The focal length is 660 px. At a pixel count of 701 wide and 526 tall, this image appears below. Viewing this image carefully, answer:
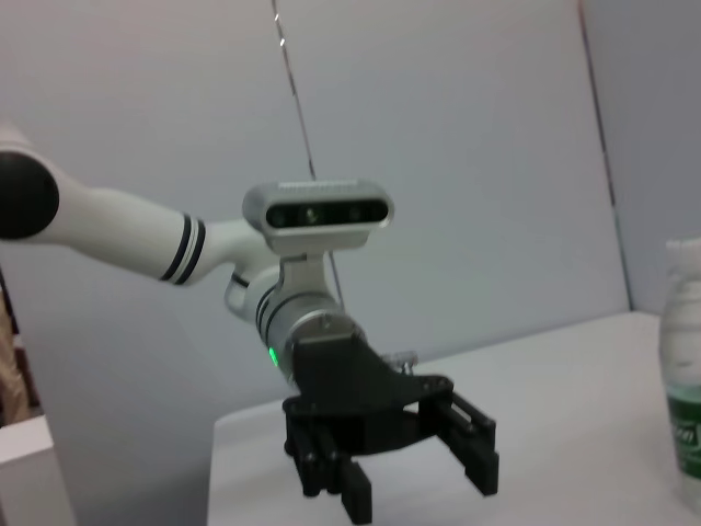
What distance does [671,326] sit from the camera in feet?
1.349

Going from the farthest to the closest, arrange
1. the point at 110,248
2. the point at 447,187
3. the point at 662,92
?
1. the point at 447,187
2. the point at 662,92
3. the point at 110,248

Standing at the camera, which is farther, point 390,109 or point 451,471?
point 390,109

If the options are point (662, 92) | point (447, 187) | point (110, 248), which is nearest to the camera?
point (110, 248)

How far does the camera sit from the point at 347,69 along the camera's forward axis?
863 mm

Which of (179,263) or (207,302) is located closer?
(179,263)

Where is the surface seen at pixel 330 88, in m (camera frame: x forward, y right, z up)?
(0.861, -0.035, 0.228)

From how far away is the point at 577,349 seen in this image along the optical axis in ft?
2.884

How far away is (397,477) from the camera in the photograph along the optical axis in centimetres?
59.7

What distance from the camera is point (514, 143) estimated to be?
2.971 ft

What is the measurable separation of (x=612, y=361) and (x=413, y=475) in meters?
0.340

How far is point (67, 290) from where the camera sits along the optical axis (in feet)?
2.706

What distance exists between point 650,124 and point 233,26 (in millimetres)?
520

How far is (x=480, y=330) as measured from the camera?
0.921 metres

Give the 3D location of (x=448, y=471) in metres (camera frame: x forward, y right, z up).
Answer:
(0.587, 0.080, -0.183)

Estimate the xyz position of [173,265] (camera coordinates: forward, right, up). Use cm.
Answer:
(54.5, -15.1, -0.1)

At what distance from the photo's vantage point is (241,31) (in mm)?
835

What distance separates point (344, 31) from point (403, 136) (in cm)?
15.4

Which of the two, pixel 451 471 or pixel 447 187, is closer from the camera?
pixel 451 471

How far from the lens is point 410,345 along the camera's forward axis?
35.71 inches

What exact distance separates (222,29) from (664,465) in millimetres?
680

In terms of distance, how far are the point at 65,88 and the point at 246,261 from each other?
393 millimetres

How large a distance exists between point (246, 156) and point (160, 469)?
0.419 m
